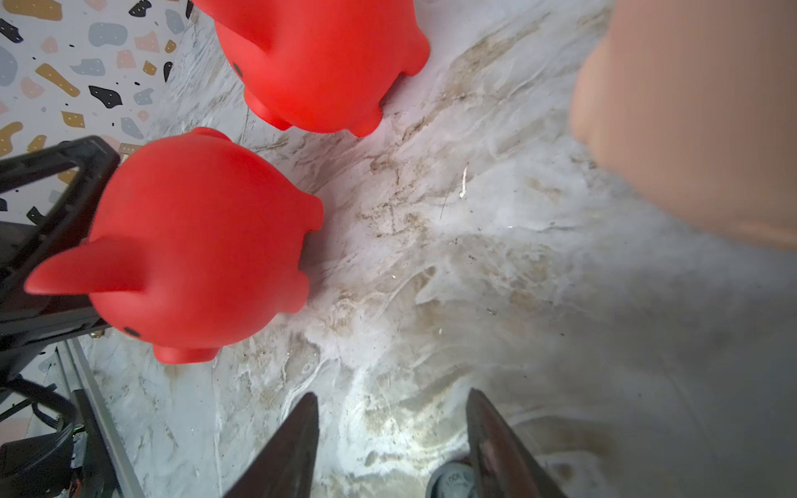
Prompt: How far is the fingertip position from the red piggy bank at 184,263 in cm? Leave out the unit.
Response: 10.1

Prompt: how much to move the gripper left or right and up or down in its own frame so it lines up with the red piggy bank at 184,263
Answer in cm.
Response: 8.8 left, then 3.0 up

